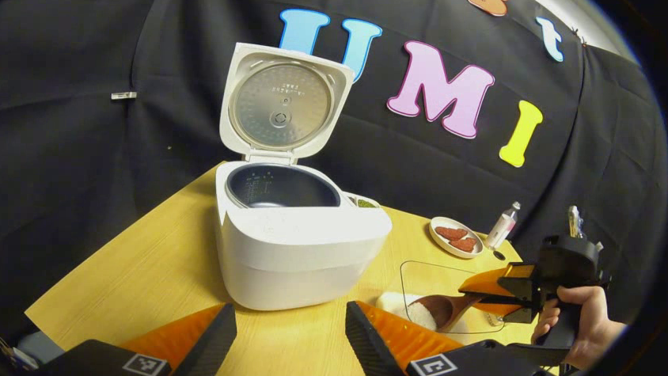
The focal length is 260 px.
camera range to the open rice cooker at (287, 252) - 26.2 centimeters
camera-to-pixel (408, 248) distance - 64.1 centimeters
lens-to-pixel (385, 86) distance - 75.4 centimeters
Euclidean distance the open rice cooker at (287, 252) to pixel (394, 264) - 37.9 centimeters
depth of pixel (394, 264) - 56.2 centimeters
viewer distance to pixel (109, 41) - 42.1 centimeters
farther of pixel (316, 75) and pixel (486, 181) - Pixel (486, 181)
pixel (107, 119) z distance from camera - 56.7 centimeters
